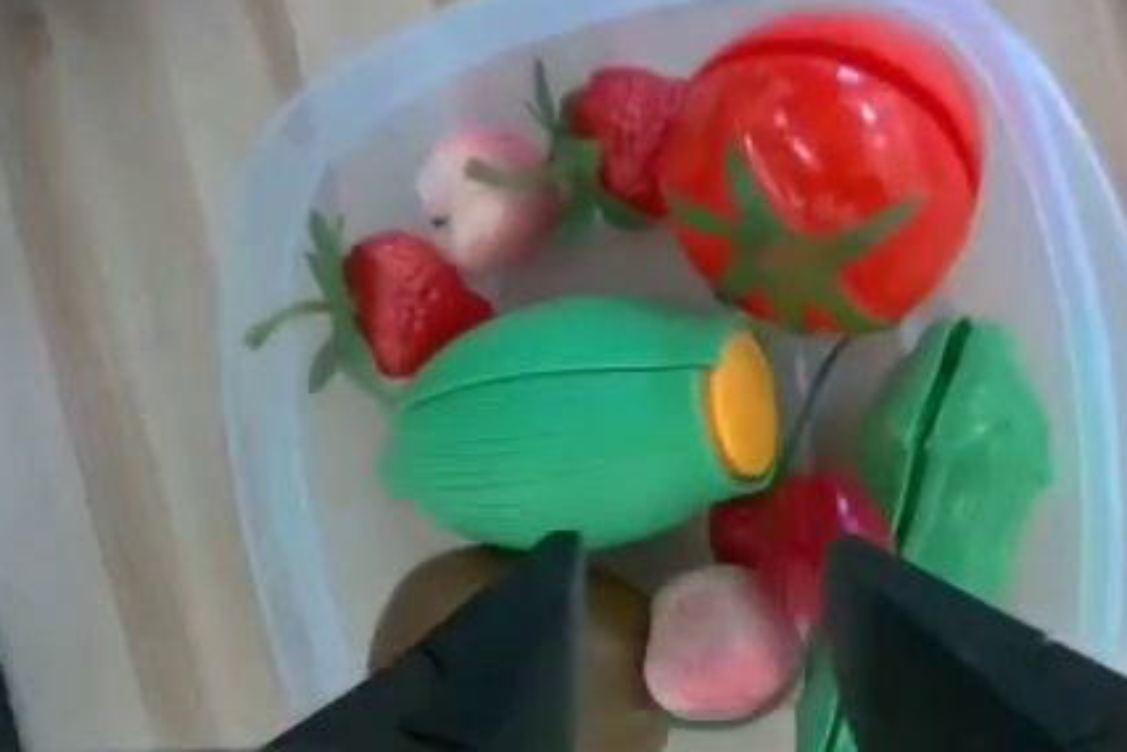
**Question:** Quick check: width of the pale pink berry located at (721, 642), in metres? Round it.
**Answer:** 0.03 metres

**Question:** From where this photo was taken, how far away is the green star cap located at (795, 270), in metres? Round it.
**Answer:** 0.14 metres

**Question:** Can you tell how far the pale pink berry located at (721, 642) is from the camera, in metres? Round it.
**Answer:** 0.16 metres

